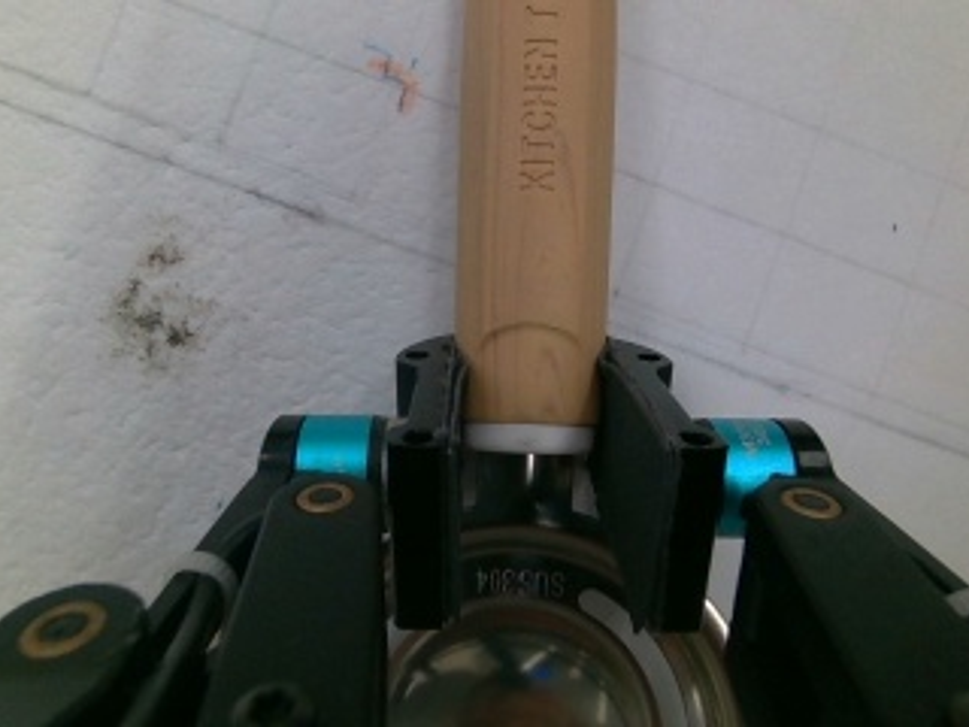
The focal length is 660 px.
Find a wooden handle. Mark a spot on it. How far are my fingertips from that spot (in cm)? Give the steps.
Where the fingertips would meet: pixel (519, 407), depth ≈ 11.4 cm
Wooden handle: pixel (537, 113), depth ≈ 8.2 cm
Forward = object depth − fingertip depth = 8.2 − 11.4 = -3.2 cm
Right of the fingertips ≈ 0.0 cm
Down from the fingertips ≈ -3.9 cm
Total distance = √(forward² + right² + down²) = √((-3.2)² + 0.0² + (-3.9)²) = 5.0 cm
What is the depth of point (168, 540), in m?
0.109
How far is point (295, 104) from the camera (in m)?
0.111
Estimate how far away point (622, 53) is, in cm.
11.2
